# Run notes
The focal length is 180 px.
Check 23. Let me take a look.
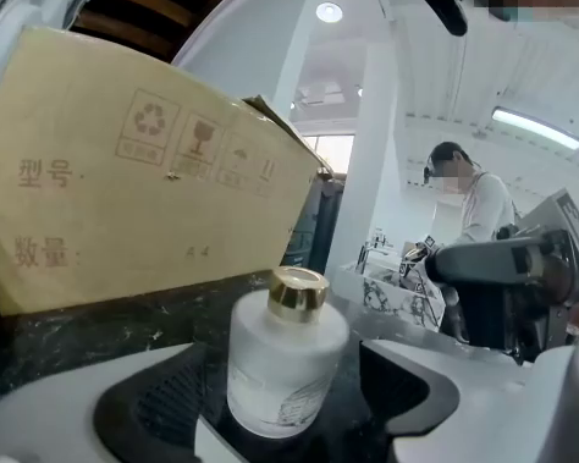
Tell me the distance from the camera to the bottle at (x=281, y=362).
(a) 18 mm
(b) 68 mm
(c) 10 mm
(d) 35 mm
(b) 68 mm

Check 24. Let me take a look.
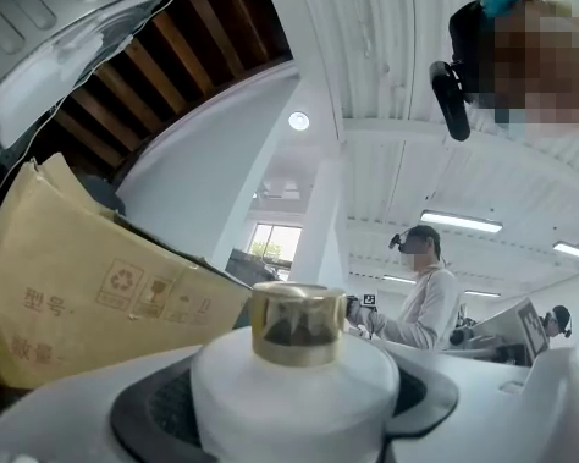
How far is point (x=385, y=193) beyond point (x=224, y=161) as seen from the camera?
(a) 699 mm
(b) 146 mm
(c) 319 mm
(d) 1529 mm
(d) 1529 mm

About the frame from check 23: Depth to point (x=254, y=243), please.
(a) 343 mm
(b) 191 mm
(a) 343 mm

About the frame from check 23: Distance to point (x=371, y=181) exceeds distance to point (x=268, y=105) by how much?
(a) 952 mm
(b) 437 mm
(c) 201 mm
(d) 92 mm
(a) 952 mm

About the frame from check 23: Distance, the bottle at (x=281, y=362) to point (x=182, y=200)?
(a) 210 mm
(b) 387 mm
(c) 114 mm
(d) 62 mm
(a) 210 mm

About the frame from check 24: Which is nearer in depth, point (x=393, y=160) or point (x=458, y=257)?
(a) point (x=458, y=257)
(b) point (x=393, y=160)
(b) point (x=393, y=160)

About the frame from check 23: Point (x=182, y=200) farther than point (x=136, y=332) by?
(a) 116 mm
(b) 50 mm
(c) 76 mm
(c) 76 mm

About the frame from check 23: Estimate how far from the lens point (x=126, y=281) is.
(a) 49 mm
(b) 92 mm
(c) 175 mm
(c) 175 mm

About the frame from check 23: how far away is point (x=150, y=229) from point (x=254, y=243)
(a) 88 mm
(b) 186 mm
(b) 186 mm

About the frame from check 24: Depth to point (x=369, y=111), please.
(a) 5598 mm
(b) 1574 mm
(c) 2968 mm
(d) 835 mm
(b) 1574 mm

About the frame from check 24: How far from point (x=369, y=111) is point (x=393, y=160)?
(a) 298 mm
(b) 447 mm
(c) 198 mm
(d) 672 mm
(d) 672 mm

